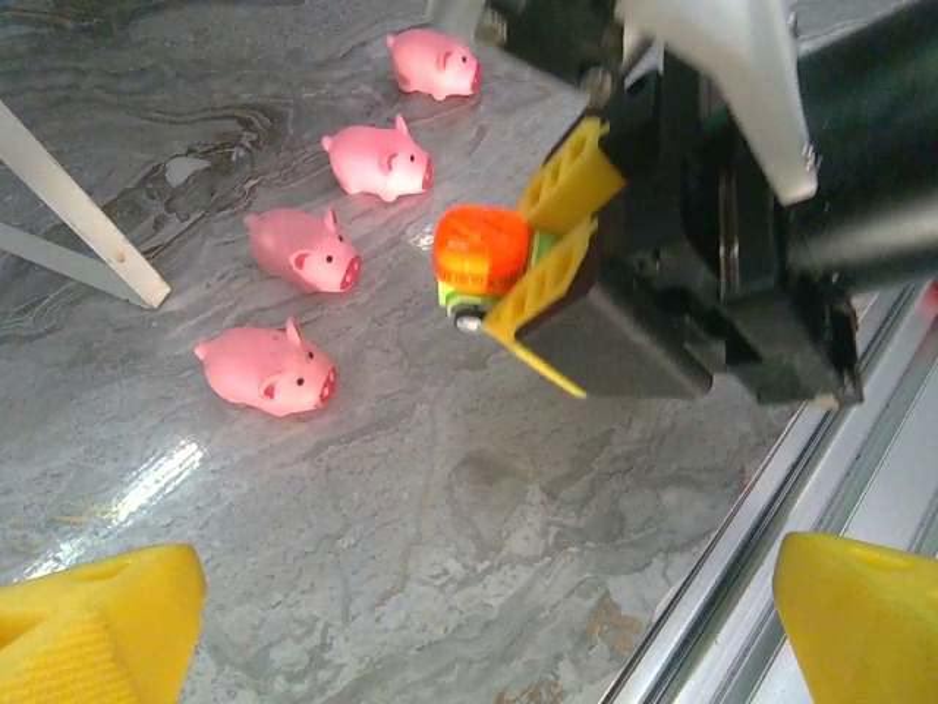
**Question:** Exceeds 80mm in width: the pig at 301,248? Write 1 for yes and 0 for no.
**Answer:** 0

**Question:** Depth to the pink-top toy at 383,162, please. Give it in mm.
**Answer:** Maybe 254mm.

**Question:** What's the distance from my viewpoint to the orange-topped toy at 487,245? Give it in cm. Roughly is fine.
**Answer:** About 17cm.

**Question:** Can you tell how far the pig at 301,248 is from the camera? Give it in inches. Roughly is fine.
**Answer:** About 9in from the camera.

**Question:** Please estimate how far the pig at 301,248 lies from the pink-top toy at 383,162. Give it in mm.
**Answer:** Roughly 56mm in a straight line.

